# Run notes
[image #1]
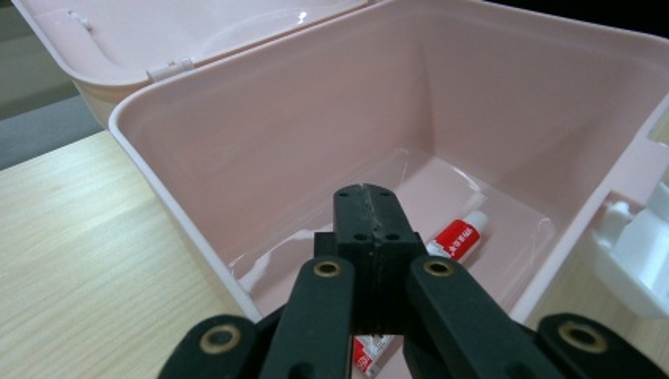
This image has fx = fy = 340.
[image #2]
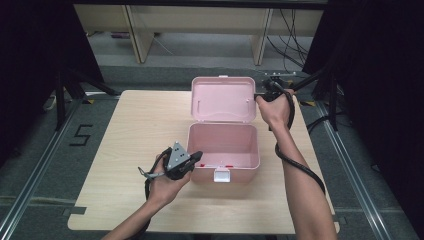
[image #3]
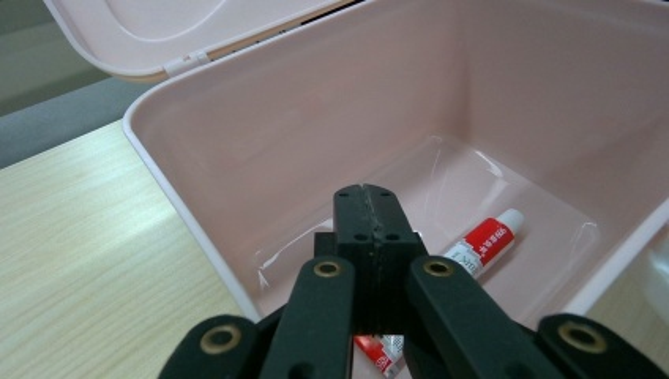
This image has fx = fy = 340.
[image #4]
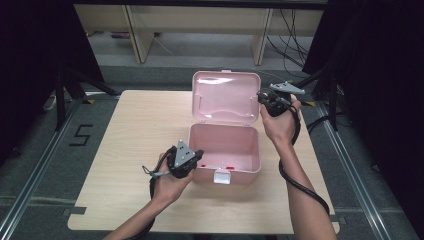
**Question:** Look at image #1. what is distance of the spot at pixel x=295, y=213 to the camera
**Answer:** ~10.5 inches

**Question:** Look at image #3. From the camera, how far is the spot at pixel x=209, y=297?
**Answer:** ~8.7 inches

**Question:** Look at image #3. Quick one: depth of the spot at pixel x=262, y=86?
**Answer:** ~8.0 inches

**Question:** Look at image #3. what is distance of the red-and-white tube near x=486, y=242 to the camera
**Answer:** ~8.4 inches

